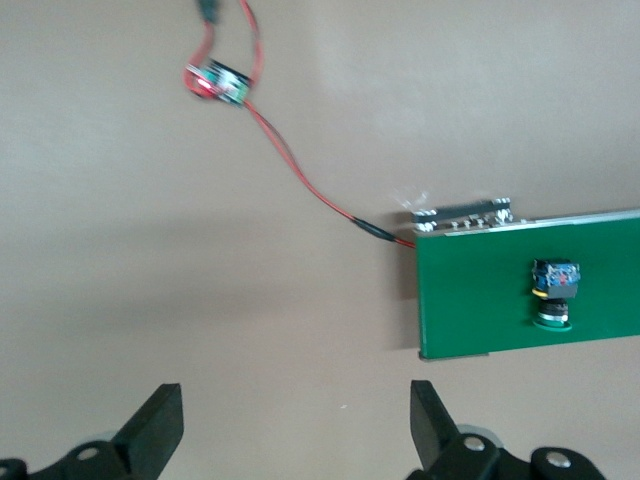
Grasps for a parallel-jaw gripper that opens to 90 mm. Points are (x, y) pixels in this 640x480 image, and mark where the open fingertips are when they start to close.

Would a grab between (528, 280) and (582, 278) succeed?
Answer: Yes

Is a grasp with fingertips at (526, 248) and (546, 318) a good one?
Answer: No

